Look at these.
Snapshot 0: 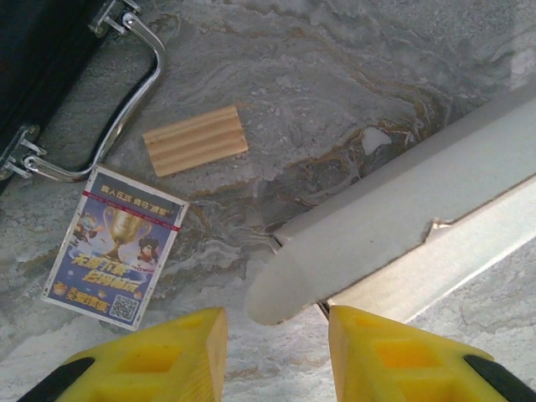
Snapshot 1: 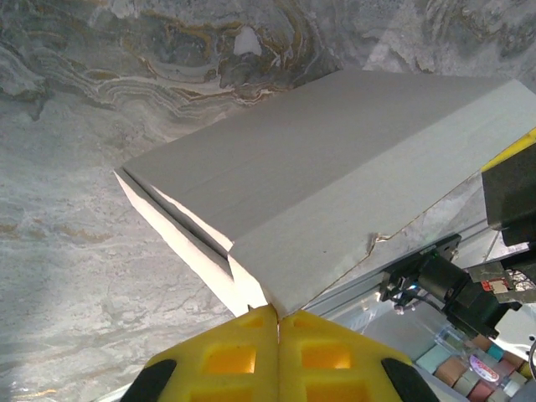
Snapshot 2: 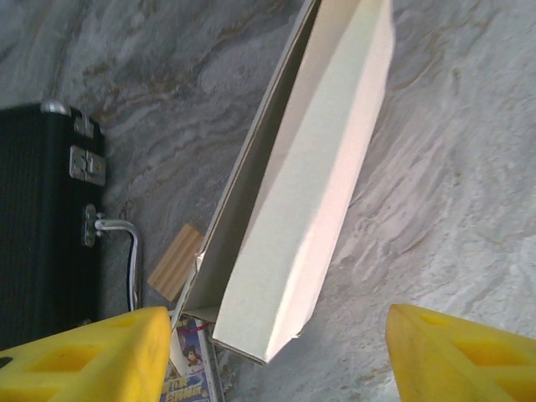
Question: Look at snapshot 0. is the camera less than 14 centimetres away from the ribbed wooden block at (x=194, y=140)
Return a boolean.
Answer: false

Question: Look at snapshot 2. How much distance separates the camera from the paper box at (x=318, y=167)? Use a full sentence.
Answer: The z-distance from the camera to the paper box at (x=318, y=167) is 14.7 centimetres.

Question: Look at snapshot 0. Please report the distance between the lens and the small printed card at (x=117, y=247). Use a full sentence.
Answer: The camera sees the small printed card at (x=117, y=247) at a depth of 19.9 centimetres.

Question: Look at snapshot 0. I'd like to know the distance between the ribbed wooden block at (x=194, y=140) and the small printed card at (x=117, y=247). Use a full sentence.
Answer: A straight line from the ribbed wooden block at (x=194, y=140) to the small printed card at (x=117, y=247) would be 8.0 centimetres long.

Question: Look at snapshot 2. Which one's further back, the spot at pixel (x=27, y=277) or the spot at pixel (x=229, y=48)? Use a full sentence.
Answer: Of the spot at pixel (x=27, y=277) and the spot at pixel (x=229, y=48), the more distant from the viewpoint is the spot at pixel (x=229, y=48).

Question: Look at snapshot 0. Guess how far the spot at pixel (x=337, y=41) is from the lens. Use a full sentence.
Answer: The spot at pixel (x=337, y=41) is at a depth of 22.6 centimetres.

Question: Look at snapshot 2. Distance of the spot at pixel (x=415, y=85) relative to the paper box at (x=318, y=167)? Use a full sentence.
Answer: distance from the paper box at (x=318, y=167) to the spot at pixel (x=415, y=85) is roughly 17.9 centimetres

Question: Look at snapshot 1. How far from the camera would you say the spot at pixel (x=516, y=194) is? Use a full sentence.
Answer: The distance between the lens and the spot at pixel (x=516, y=194) is 17.5 centimetres.

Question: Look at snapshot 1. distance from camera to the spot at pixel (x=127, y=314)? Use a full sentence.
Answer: The distance from the camera to the spot at pixel (x=127, y=314) is 26.9 centimetres.

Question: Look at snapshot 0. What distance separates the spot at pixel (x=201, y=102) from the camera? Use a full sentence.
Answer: The z-distance from the camera to the spot at pixel (x=201, y=102) is 21.7 centimetres.

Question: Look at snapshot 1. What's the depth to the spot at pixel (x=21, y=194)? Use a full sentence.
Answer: By my estimate, the spot at pixel (x=21, y=194) is 18.7 centimetres from the camera.

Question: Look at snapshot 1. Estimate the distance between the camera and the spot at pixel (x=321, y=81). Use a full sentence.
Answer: The camera sees the spot at pixel (x=321, y=81) at a depth of 25.2 centimetres.

